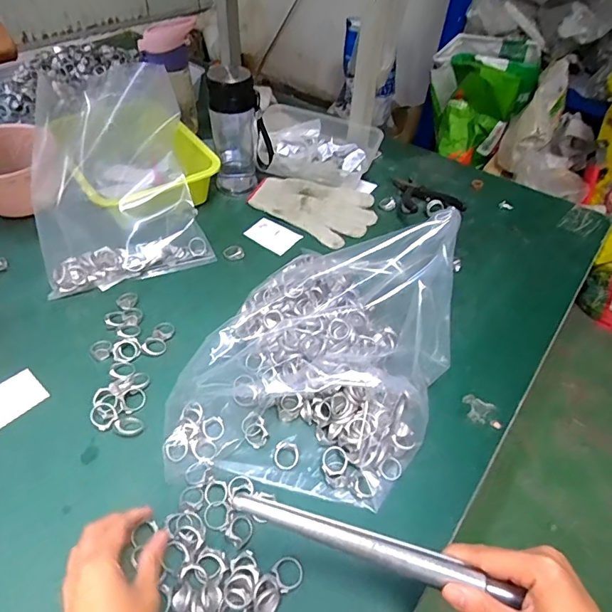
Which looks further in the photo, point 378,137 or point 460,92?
point 460,92

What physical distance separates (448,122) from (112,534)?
177.2cm

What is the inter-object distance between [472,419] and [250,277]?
336 mm

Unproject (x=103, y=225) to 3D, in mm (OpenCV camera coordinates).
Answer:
(-280, -112, 635)

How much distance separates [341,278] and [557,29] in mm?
1879

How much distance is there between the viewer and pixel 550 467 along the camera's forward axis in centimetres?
125.5

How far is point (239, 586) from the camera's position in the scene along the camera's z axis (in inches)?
14.60

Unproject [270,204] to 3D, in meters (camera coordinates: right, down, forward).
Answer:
(-0.058, -0.163, 0.736)

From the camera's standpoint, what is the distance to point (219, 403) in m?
0.487

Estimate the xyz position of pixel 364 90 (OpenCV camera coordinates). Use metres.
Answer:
(0.102, -0.376, 0.798)

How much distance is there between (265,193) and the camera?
2.439 ft

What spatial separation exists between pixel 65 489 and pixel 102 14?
244.1 centimetres

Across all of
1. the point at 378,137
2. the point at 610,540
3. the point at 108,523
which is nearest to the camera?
the point at 108,523

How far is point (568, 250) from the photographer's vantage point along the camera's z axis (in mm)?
672

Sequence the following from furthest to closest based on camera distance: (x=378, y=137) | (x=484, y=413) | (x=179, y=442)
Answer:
(x=378, y=137), (x=484, y=413), (x=179, y=442)

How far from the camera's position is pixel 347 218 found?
0.719m

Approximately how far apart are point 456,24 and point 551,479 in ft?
5.556

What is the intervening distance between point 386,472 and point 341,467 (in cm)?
4.5

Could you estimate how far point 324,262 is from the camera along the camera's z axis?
0.583 meters

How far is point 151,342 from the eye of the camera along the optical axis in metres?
0.541

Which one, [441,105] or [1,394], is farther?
[441,105]

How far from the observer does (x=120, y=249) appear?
63.0 cm

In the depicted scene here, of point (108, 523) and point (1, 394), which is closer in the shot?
point (108, 523)
